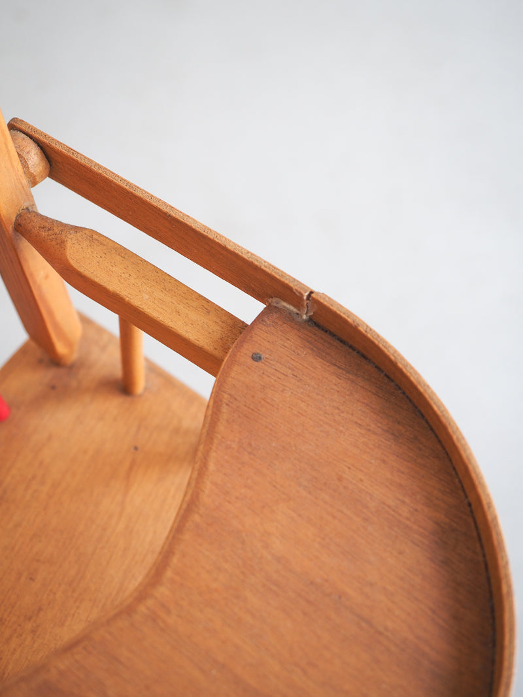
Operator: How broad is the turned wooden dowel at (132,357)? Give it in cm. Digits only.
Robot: 1.6
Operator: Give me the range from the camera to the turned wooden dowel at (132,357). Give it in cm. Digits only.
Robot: 64.5
